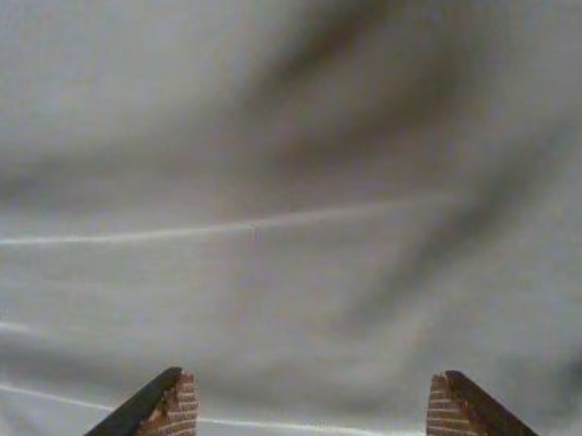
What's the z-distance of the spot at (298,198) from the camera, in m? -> 0.202
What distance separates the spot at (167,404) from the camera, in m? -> 0.084
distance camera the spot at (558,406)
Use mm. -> 236
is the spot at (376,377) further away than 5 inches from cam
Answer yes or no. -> yes
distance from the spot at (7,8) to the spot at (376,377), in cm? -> 21.2
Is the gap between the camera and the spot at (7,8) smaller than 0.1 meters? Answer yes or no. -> no
